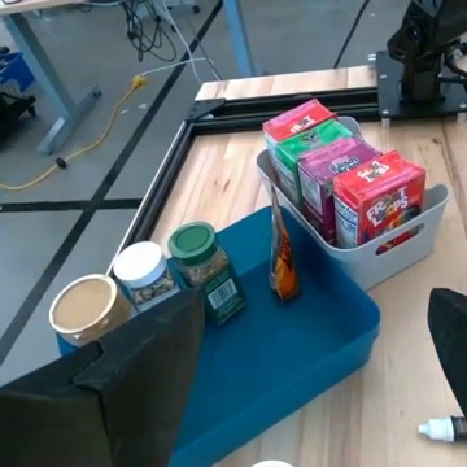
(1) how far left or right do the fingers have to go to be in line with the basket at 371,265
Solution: Right: 76mm
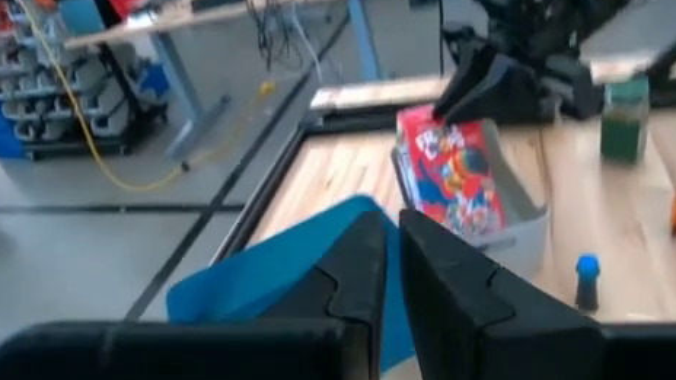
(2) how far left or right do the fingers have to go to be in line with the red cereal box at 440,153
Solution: Right: 75mm
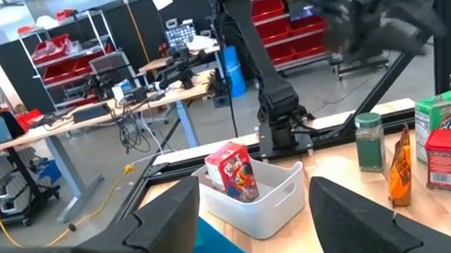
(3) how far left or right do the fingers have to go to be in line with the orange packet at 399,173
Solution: Right: 246mm
